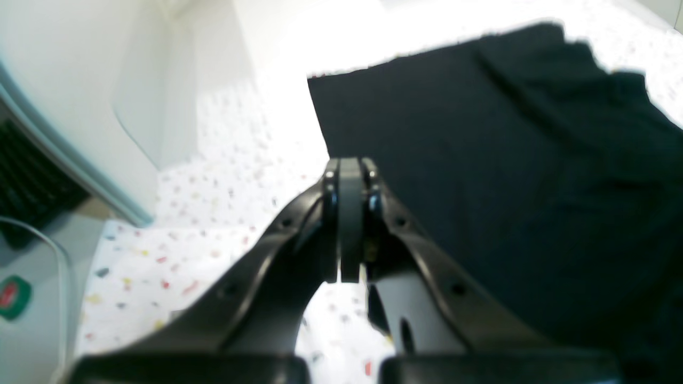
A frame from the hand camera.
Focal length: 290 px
Q1. Tell me the distance between the green roll seen at (13, 296) and the t-shirt seen at (481, 176). Report lengths in millimeters. Number only.
A1. 541

Q2. Give me the depth of the green roll seen at (13, 296). Report lengths in millimeters. Number only.
A2. 307

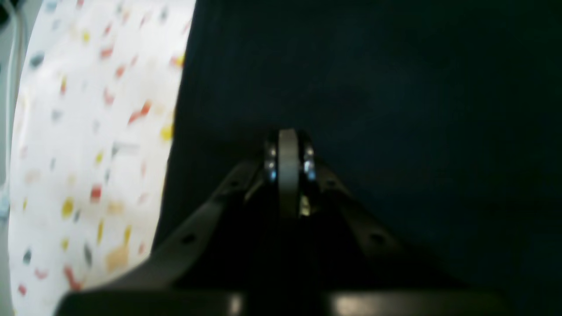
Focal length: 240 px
Q3. Tell me the distance between the table seen at (87, 132) and pixel (492, 248). Report lengths in millimeters. Number only.
A3. 246

Q4. Give me the depth of pixel (129, 108). Report lengths in millimeters. Number only.
A4. 162

